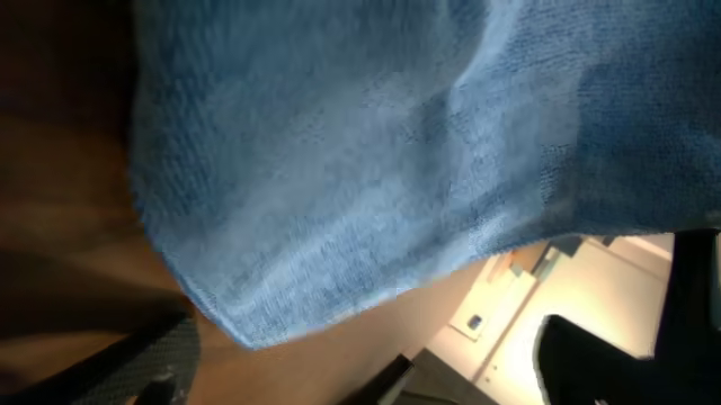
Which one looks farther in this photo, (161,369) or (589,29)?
(589,29)

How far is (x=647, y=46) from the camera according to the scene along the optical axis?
0.408 feet

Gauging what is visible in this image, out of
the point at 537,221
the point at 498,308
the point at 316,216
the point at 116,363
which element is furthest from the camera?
the point at 498,308

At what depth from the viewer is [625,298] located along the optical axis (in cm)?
281.4

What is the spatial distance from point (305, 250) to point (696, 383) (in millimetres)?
144

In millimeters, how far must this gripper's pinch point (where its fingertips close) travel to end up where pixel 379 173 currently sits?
44

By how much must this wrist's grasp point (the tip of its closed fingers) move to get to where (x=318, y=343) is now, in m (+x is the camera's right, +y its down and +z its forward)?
(-0.023, 0.039, 0.095)

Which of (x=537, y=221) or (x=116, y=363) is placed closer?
(x=116, y=363)

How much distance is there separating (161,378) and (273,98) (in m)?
0.068

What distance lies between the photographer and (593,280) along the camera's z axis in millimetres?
2924

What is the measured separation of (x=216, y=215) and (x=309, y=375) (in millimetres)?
164

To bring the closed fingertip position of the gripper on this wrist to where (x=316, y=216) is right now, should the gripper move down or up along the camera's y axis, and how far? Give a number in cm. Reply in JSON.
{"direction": "up", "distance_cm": 3.0}

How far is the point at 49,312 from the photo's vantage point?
6.6cm

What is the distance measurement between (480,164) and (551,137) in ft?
0.116

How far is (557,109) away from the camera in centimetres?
13.7

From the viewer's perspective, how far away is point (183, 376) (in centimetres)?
9.0

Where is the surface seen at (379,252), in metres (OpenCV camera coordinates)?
(0.005, 0.016, 0.122)

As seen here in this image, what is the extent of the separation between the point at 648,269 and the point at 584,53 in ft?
11.397

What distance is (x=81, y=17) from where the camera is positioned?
0.048m

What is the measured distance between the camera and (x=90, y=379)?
0.204 ft

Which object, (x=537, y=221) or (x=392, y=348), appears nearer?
(x=537, y=221)

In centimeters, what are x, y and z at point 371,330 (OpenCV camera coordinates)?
(0.5, 9.1, 26.3)

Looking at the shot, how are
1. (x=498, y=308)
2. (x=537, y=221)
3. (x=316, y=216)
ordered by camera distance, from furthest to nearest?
(x=498, y=308)
(x=537, y=221)
(x=316, y=216)

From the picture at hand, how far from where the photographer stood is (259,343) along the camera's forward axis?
0.110 metres

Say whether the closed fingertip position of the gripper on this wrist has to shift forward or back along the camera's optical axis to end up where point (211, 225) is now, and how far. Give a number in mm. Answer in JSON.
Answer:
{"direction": "back", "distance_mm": 21}

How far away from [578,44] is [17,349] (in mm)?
168

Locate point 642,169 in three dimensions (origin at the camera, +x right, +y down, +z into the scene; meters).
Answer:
(0.108, -0.013, 0.141)
